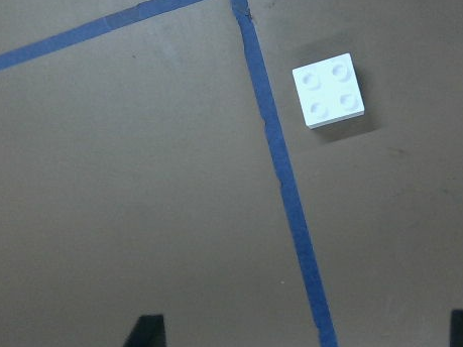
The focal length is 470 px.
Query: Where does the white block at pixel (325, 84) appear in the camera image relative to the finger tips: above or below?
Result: above
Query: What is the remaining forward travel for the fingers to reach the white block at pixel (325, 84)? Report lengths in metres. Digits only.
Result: 0.096
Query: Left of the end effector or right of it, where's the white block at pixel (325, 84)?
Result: right
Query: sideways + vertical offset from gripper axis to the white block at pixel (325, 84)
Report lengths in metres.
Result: right: 0.017; up: 0.085
